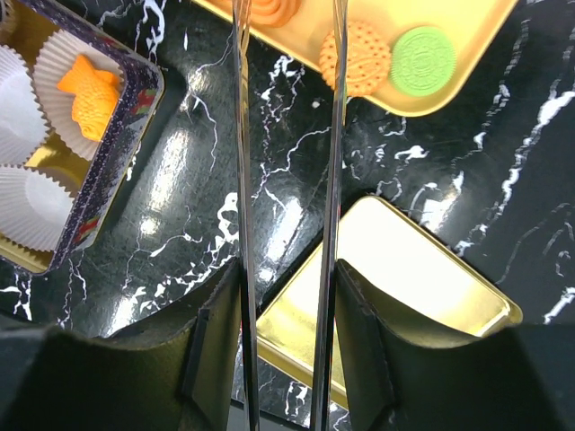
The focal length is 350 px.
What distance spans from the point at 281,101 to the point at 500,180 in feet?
0.580

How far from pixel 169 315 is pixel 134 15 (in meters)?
0.243

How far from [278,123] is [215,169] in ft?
0.200

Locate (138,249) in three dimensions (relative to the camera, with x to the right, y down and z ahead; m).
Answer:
(-0.132, 0.026, 0.303)

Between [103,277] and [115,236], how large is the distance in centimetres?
4.3

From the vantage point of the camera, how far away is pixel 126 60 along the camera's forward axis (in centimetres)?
21.1

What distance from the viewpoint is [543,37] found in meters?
0.235

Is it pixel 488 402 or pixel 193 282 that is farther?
pixel 193 282

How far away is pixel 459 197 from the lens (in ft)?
0.897

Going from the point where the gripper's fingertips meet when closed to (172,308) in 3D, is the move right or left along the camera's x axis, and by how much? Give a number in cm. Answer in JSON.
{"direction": "left", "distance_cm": 2.9}

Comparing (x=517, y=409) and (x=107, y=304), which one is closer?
(x=517, y=409)

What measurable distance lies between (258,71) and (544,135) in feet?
0.700

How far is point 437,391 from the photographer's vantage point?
0.165 feet

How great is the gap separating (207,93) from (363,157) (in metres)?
0.126

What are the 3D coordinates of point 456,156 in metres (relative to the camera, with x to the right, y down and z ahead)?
(0.125, -0.047, 0.263)

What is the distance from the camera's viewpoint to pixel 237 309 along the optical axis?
130 mm

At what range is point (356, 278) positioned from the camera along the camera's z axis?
115 mm

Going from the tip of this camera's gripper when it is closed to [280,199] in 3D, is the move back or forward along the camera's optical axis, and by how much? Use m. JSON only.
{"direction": "forward", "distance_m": 0.133}

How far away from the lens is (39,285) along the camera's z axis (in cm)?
32.2

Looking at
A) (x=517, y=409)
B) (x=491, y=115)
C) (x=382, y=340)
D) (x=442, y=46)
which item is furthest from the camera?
(x=491, y=115)

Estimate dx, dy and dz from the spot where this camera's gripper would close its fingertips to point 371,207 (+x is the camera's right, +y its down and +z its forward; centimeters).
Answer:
(6.5, -2.8, 12.9)

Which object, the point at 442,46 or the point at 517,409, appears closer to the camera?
the point at 517,409

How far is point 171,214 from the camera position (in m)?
0.291

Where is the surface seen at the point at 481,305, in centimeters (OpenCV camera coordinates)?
(16.4, 7.4, 30.1)

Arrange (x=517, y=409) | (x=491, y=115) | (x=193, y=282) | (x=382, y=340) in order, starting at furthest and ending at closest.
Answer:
(x=193, y=282), (x=491, y=115), (x=382, y=340), (x=517, y=409)

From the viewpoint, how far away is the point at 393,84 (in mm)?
241

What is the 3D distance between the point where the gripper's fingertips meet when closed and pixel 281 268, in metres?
0.154
